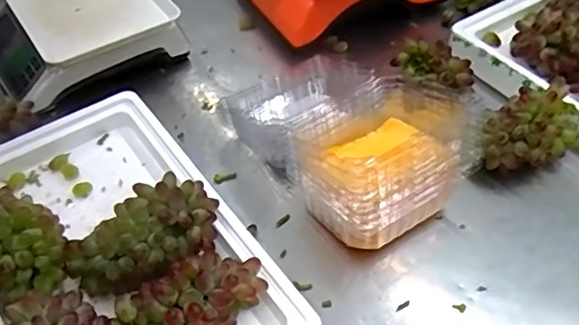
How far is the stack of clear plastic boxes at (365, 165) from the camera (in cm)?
69.4
